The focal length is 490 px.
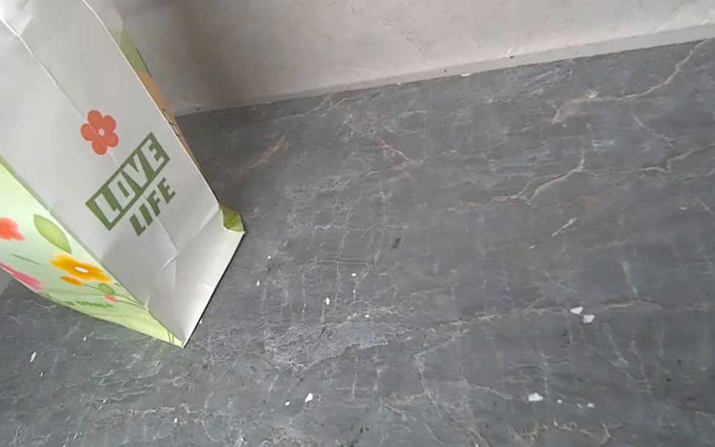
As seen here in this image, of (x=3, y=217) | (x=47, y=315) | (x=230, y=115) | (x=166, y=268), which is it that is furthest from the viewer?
(x=230, y=115)

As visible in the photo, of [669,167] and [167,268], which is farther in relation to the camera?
[167,268]

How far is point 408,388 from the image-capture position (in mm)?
288

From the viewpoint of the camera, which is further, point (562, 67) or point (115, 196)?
point (562, 67)

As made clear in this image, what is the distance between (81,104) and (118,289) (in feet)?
0.395

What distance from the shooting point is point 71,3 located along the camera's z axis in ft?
0.940

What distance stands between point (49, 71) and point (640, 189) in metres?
0.355

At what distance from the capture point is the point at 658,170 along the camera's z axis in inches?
12.36

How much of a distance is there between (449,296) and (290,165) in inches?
8.69

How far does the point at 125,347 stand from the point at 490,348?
12.32 inches

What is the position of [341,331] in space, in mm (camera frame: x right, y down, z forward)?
(-12, 72, 332)

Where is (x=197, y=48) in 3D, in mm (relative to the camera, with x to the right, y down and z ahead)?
(-192, -191, 584)

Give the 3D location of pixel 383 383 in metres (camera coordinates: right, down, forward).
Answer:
(0.015, 0.095, 0.296)

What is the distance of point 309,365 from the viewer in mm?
324

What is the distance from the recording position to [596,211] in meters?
0.313

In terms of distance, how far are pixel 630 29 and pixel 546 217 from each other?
176 millimetres

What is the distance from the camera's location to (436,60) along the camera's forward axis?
19.12 inches

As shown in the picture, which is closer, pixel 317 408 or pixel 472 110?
pixel 317 408

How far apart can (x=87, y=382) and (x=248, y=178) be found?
0.231 meters

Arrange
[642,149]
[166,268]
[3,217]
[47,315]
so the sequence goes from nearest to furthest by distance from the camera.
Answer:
[3,217], [642,149], [166,268], [47,315]

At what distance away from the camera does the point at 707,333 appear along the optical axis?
0.248 m

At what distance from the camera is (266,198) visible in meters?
0.455

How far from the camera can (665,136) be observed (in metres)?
0.327
